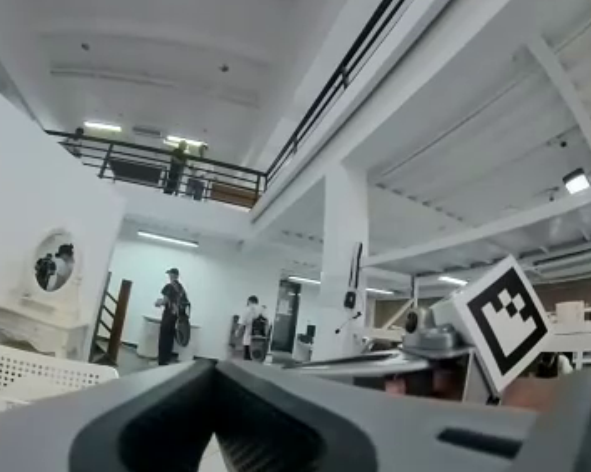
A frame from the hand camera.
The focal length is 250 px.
How far is the point at (64, 69) from the point at (349, 92)? I need it in cm. A rough figure will do. Answer: 698
Depth check: which is nearer the camera, the point at (401, 44) or the point at (116, 356)? Answer: point at (401, 44)
Calculate the distance from the point at (401, 44) to the point at (361, 177). I need it in cm. A rough figure will do. Answer: 100
Tell me the distance from the viewpoint to the point at (64, 69). I need it in cm. A rough figure will do. Answer: 384
which one closer to camera, the point at (299, 282) or the point at (349, 92)? Answer: point at (349, 92)
What's the depth to the point at (381, 152)? I need it in cm. A rough figure will do. Answer: 188
